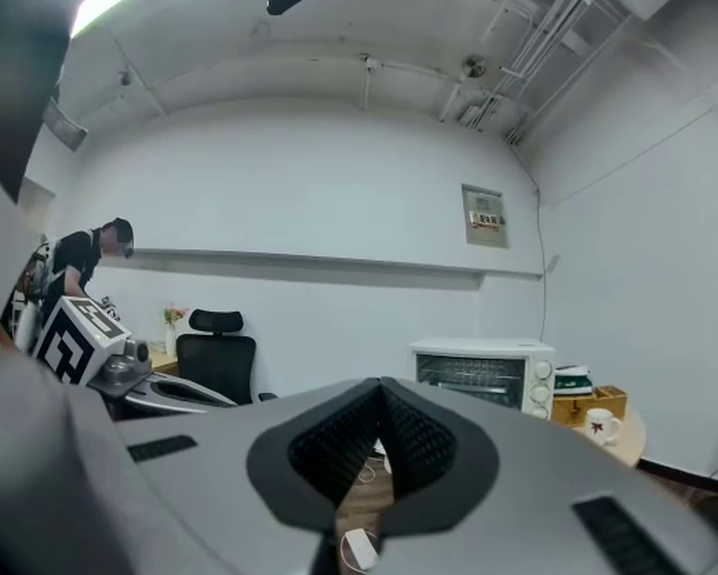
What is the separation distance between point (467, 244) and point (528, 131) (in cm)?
169.3

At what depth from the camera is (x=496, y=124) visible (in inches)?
62.58

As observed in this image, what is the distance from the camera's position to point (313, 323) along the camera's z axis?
1.476 metres

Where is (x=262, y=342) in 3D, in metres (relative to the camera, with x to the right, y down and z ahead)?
(-0.698, 0.401, 1.435)

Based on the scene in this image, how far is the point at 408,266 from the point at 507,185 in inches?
53.36

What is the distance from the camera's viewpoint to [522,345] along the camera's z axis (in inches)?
19.50

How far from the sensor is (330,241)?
55.56 inches

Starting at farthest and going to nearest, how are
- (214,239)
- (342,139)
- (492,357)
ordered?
(342,139) > (214,239) > (492,357)

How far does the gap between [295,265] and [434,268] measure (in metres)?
1.057

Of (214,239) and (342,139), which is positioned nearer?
(214,239)

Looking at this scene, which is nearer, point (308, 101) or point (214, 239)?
point (214, 239)

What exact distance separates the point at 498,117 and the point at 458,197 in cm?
118.3

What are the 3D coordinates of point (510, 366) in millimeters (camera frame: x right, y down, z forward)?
(421, 229, 484)

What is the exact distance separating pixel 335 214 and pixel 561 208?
1989 millimetres

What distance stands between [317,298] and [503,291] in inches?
59.22

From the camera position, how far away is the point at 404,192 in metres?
1.504

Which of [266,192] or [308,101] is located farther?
[308,101]

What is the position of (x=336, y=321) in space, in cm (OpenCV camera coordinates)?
(-15.9, 24.8, 149.0)

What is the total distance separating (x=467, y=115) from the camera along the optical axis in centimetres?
153.9

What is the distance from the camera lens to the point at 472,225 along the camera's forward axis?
154.2cm

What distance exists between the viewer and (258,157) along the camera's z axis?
4.773 ft

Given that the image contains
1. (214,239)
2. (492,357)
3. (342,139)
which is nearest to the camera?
(492,357)

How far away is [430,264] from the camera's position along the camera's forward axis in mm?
1447
